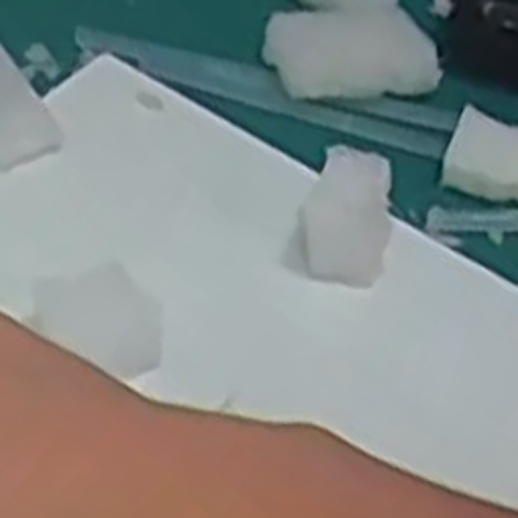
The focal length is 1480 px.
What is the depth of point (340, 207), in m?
0.499
